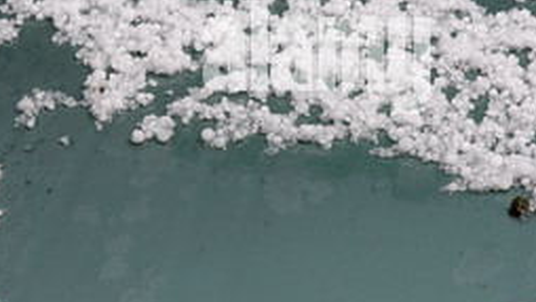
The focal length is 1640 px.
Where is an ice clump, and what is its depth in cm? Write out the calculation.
Pixel: (41, 104)
Endpoints: (17, 115), (68, 96)
Size in pixels = √((68 − 17)² + (115 − 96)²) = 54 px
True size ≈ 2.8 cm
Depth = focal length × true size / size in pixels = 1640 × 2.8 / 54 = 85.0 cm
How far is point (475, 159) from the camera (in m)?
0.82
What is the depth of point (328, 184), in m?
0.82
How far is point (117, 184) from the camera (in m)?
0.82
